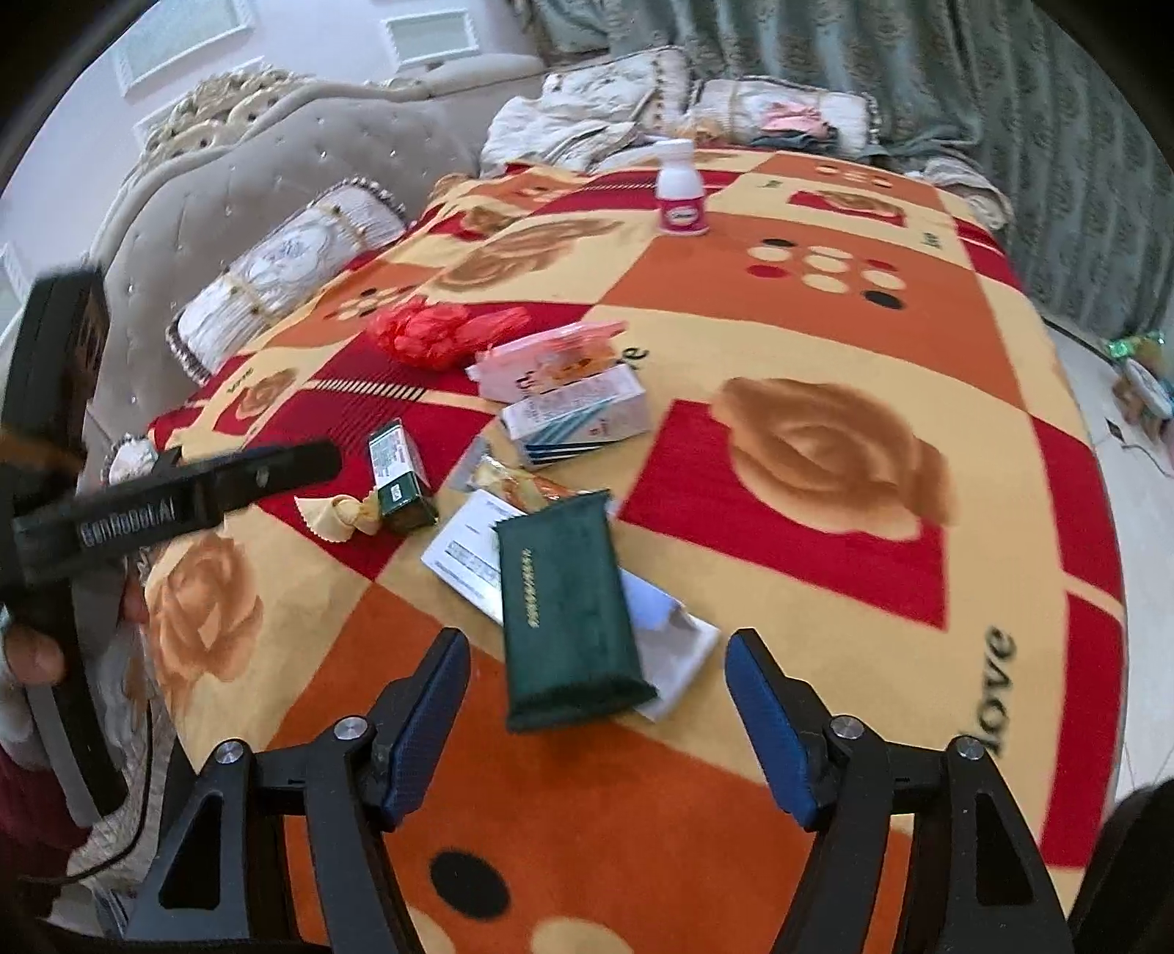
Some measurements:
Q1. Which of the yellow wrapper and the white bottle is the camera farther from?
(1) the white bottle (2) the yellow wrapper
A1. (1)

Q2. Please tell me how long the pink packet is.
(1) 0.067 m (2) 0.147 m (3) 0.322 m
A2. (1)

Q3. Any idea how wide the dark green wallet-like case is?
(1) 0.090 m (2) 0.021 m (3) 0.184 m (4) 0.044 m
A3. (4)

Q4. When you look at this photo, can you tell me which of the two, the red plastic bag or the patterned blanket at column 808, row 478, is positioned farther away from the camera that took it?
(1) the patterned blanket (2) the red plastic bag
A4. (2)

